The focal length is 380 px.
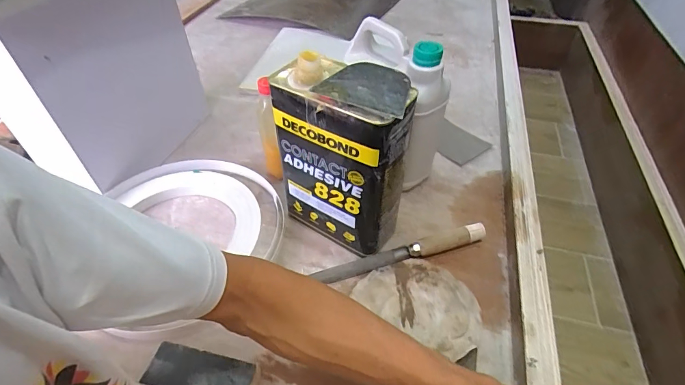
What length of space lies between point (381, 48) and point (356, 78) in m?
0.208

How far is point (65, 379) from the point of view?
0.260 m

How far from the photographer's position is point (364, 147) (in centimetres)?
42.6

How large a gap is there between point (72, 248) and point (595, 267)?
44.89 inches

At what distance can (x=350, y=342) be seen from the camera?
1.089 feet

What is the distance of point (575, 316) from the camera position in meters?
0.901

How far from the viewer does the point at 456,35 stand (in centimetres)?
117.8

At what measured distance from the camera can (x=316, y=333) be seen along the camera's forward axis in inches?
13.14

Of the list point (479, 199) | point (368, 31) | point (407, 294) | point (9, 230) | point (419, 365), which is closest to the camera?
point (9, 230)

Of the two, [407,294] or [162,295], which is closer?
[162,295]

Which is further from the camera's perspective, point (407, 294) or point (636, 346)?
point (636, 346)

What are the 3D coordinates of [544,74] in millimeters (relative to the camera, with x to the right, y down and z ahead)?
(904, -531, 1709)

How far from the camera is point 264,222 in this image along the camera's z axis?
0.623 meters

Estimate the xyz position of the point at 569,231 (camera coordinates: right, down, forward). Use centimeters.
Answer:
(63.6, 10.8, 107.2)

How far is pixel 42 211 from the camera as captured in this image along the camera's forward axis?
0.213m

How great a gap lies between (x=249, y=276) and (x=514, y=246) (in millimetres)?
396

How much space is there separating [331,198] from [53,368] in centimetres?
33.8

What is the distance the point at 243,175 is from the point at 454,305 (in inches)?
16.18

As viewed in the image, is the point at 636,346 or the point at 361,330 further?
the point at 636,346

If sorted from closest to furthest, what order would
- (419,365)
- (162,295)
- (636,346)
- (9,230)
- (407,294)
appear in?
(9,230) → (162,295) → (419,365) → (407,294) → (636,346)

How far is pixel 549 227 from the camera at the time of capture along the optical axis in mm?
1070

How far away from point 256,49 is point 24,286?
0.947 meters

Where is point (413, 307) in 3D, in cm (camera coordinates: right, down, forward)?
(9.3, 14.9, 49.6)
